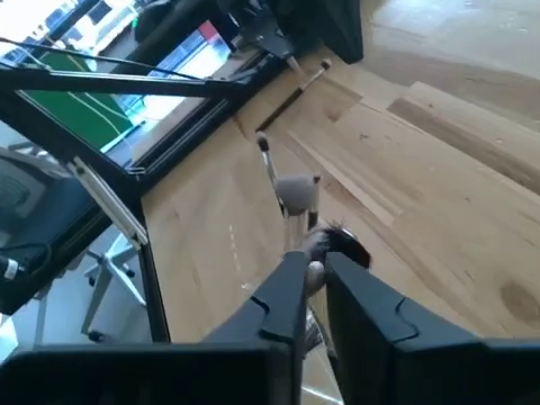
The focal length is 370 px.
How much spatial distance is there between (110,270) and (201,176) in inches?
72.47

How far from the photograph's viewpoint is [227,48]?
0.722m

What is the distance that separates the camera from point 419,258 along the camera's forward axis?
266 mm

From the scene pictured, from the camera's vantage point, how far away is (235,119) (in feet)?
1.814

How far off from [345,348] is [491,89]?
32.2 centimetres

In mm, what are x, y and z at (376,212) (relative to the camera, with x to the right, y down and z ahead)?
(92, 8, 312)

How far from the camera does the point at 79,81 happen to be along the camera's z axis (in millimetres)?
469

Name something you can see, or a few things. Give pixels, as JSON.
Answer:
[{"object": "brush", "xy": [315, 243]}]

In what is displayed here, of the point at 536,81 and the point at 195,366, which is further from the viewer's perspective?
the point at 536,81

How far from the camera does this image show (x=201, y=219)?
1.491ft

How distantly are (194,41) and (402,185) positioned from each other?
0.842m

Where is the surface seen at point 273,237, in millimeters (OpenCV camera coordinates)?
(4, 35, 366)

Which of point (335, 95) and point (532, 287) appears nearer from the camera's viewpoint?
point (532, 287)

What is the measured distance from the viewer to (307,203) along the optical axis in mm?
191

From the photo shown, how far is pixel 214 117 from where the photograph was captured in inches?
22.20

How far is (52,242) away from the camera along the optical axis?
2.069 feet

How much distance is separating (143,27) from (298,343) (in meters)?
1.063

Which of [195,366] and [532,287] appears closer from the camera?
[195,366]
